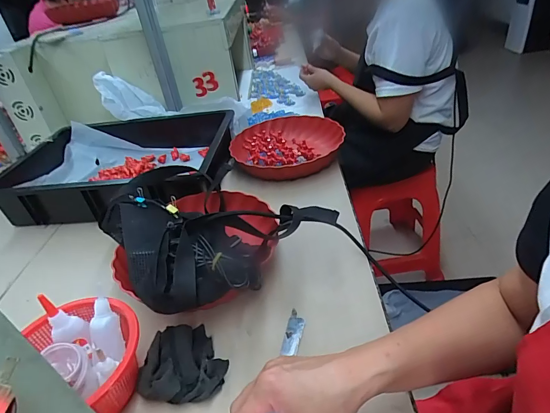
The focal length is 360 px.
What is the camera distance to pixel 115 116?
0.84 m

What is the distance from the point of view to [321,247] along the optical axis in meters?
0.53

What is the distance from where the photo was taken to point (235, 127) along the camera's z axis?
2.770 feet

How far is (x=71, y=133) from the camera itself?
34.58 inches

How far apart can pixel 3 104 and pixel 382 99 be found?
0.94 meters

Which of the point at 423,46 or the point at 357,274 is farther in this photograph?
the point at 423,46

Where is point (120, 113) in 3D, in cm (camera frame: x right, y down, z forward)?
(-36.2, -21.8, 83.9)

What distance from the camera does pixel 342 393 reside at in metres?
0.27

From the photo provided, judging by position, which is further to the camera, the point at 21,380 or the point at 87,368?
the point at 87,368

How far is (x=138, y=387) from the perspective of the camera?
39.9cm

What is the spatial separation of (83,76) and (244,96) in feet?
1.52

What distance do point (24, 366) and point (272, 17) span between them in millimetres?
2158

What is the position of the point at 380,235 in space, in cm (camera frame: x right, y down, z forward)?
(47.2, 12.8, 161.5)

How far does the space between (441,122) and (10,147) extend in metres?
1.15

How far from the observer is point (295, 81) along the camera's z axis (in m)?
1.17

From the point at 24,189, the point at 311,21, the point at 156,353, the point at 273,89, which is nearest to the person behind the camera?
the point at 156,353

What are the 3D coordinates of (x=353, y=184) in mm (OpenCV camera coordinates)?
(227, -63, 1039)

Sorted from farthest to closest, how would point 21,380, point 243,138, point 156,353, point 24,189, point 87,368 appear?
point 243,138 > point 24,189 > point 156,353 > point 87,368 > point 21,380

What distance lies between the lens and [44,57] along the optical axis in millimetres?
891

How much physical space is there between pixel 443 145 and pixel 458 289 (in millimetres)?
520

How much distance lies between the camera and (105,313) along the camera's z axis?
1.338 feet

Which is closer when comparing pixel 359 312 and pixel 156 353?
pixel 156 353

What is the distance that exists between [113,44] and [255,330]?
29.18 inches
